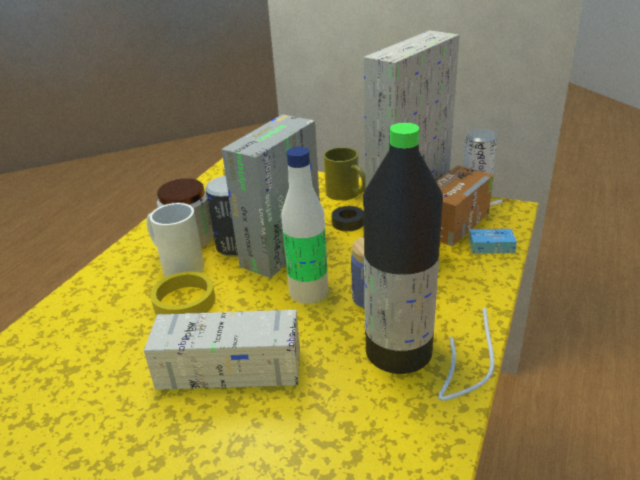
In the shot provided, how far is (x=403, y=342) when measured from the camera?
0.712 m

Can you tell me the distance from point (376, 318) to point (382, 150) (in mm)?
333

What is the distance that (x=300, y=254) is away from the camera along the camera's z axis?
822mm

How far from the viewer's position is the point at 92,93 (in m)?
3.043

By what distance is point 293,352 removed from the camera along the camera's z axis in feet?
2.308

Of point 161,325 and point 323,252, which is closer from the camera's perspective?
point 161,325

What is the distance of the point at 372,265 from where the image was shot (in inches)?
26.50

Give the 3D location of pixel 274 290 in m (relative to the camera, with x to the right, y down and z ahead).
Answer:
(-0.070, 0.077, 0.901)

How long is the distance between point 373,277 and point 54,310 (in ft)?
1.678

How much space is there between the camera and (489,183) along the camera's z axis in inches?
39.87

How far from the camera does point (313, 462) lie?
639 mm

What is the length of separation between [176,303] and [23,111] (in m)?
2.548

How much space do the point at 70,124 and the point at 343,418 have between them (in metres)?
2.856

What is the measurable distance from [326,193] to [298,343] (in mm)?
443

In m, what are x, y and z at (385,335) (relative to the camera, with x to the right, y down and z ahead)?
(0.079, 0.116, 0.713)

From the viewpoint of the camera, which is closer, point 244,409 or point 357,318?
point 244,409

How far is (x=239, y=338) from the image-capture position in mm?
713

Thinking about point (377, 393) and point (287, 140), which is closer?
point (377, 393)

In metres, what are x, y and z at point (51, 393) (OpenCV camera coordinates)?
(-0.340, 0.195, 0.745)

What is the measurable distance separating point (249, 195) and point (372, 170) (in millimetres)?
227

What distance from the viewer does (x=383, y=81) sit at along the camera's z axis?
34.59 inches
